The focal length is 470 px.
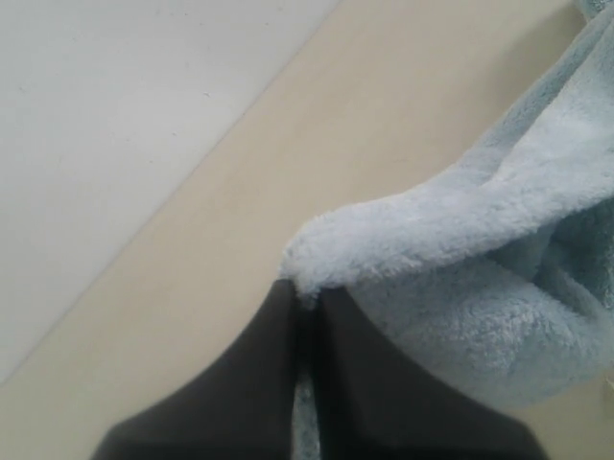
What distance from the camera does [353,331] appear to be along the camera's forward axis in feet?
0.288

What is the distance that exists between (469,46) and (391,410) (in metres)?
0.356

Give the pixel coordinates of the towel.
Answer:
(460, 249)

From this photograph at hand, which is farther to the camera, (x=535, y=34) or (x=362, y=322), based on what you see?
(x=535, y=34)

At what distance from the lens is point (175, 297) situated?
17.69 inches

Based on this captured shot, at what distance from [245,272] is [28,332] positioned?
30.5cm

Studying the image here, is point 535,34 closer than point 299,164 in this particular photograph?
Yes

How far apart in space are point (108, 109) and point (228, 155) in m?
0.120

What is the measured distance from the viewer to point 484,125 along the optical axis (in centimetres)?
32.2

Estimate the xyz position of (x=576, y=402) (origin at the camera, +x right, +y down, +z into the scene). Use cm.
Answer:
(12.9, 9.2, 22.7)

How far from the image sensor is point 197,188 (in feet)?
1.647

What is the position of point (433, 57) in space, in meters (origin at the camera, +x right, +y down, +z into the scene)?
(0.103, -0.121, 0.380)

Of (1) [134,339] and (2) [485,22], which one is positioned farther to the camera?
(1) [134,339]

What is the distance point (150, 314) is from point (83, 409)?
0.365 ft

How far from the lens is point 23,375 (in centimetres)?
55.4

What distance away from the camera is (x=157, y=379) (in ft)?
1.369

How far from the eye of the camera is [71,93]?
41.1cm

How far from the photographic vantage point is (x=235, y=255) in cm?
42.4
